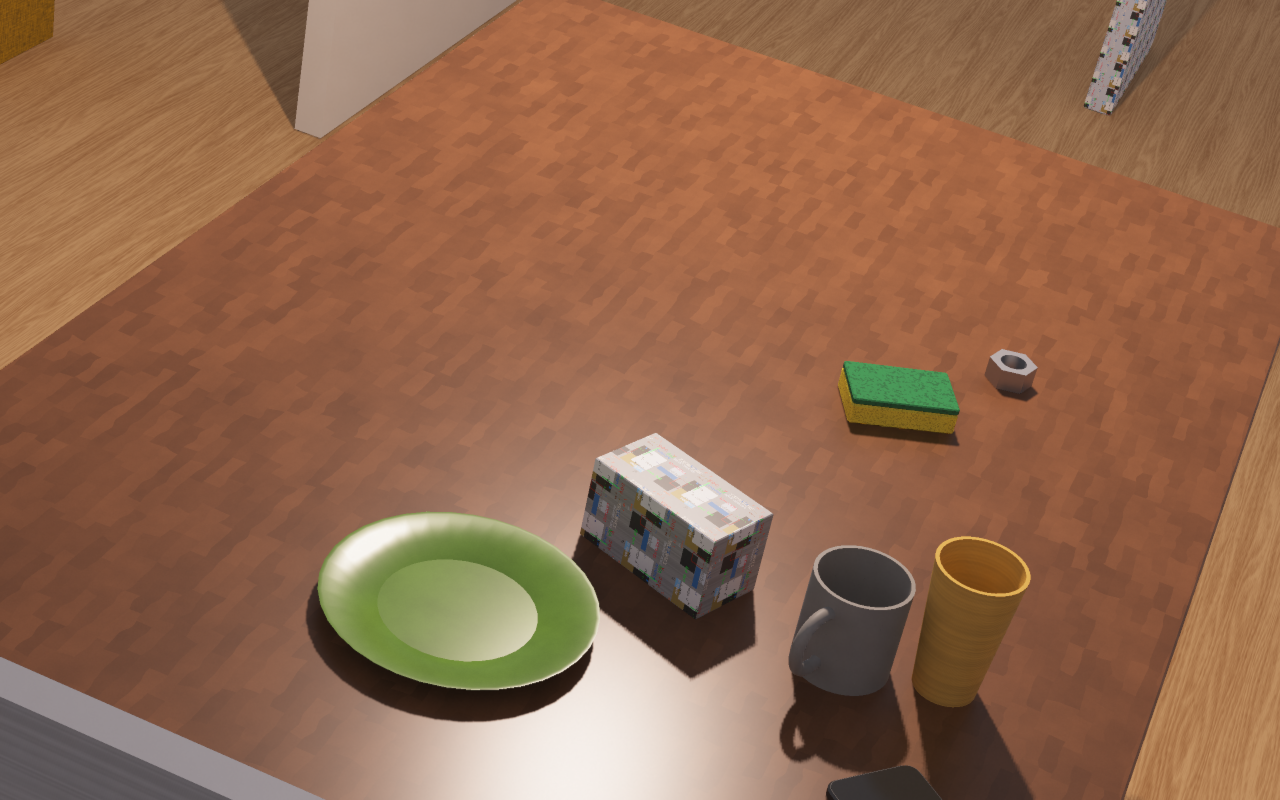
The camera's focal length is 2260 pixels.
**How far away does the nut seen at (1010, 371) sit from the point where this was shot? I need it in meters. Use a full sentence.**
The distance from the camera to the nut seen at (1010, 371) comes out to 2.04 m.

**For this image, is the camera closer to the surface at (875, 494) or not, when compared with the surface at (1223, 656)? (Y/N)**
Y

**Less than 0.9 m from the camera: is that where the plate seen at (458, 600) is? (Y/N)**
N

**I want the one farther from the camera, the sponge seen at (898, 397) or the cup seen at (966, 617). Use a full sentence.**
Seen from the camera, of the sponge seen at (898, 397) and the cup seen at (966, 617) the further one is the sponge.

